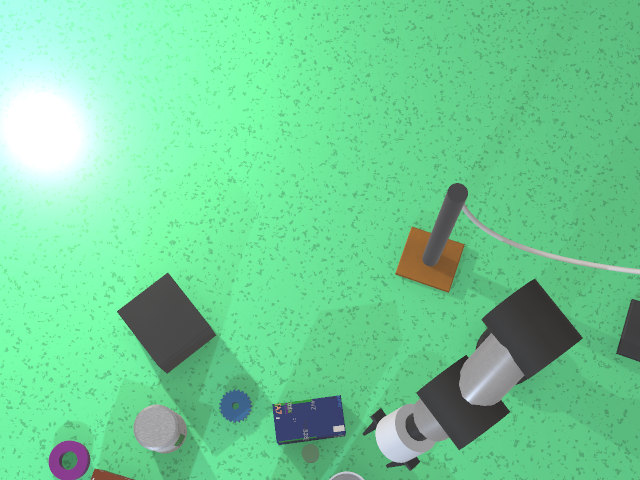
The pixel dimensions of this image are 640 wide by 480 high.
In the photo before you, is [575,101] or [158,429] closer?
[158,429]

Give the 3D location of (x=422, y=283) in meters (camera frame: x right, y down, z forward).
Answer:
(0.187, 0.079, 1.750)

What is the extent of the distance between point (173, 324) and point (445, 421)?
1.910 feet

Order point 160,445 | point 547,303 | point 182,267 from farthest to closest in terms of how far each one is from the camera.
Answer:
point 182,267 > point 160,445 > point 547,303

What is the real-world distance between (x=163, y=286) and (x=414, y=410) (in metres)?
0.55

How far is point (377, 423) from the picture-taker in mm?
1394

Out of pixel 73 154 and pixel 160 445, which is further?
pixel 73 154

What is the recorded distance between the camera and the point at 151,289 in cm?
166.2

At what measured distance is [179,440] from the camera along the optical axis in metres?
1.63

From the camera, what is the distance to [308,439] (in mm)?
1638

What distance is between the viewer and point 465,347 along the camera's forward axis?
172.2cm

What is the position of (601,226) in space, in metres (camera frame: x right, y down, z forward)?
(0.521, -0.025, 1.780)

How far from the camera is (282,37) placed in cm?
188.8

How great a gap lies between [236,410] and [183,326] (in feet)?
0.58

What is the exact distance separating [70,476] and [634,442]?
38.51 inches

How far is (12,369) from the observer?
171.8cm

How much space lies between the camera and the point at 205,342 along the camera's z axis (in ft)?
5.64
